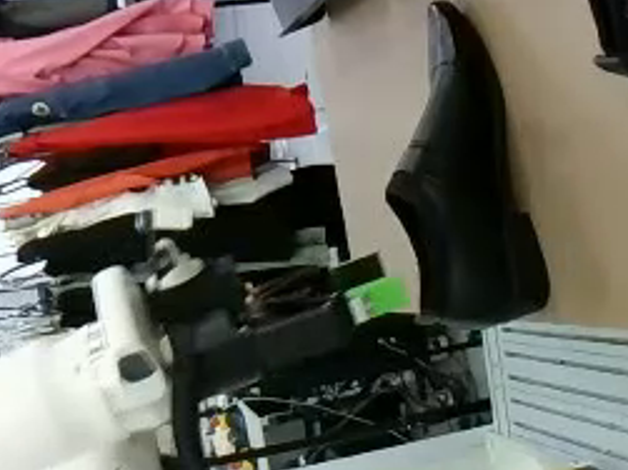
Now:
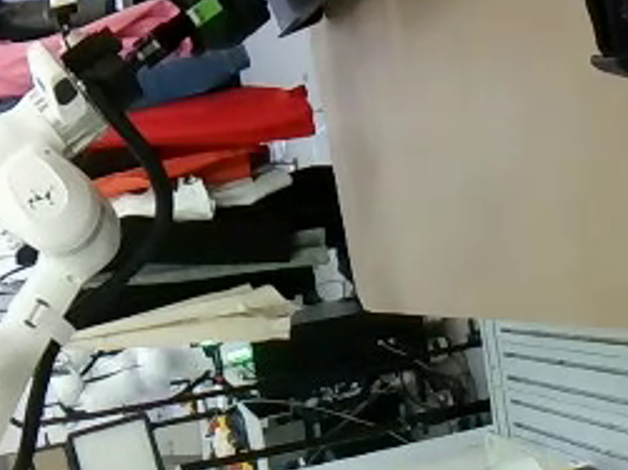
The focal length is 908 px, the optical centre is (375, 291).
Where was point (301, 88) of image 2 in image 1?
[303, 87]
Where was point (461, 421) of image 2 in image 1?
[461, 420]
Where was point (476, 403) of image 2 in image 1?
[477, 402]
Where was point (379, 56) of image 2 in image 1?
[380, 55]
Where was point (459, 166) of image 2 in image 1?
hidden
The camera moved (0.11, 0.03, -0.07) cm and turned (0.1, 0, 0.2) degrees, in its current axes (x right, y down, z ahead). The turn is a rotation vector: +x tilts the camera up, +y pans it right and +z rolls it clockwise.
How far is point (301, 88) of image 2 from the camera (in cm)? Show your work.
Same point in image 1: (303, 87)
Lens distortion: small
Corrected for the turn = (303, 87) rotated by (-0.1, 0, -0.2) degrees = (302, 89)
Shift in x = 302 − 301 = 1 px, too small to triangulate
Depth ≈ 229.0 cm
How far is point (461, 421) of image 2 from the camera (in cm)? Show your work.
Same point in image 1: (461, 420)
Lens distortion: small
Corrected for the turn = (461, 420) rotated by (-0.1, 0, -0.2) degrees = (461, 421)
Shift in x = 461 − 461 = 0 px, too small to triangulate
Depth ≈ 356.1 cm
